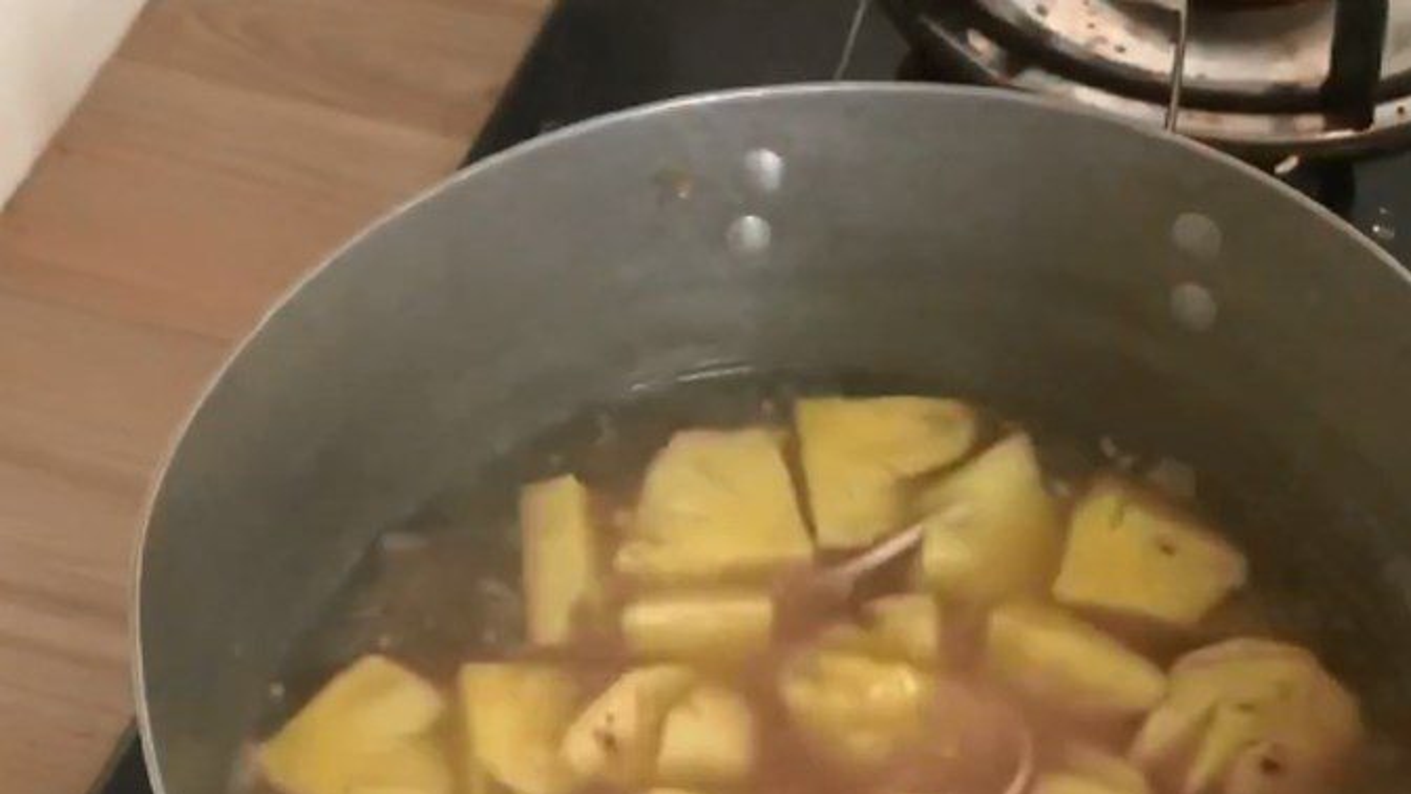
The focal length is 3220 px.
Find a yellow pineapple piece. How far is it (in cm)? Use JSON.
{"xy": [1248, 723], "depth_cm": 59.7}
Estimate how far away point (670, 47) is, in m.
0.722
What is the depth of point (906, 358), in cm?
64.9
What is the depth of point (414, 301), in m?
0.574
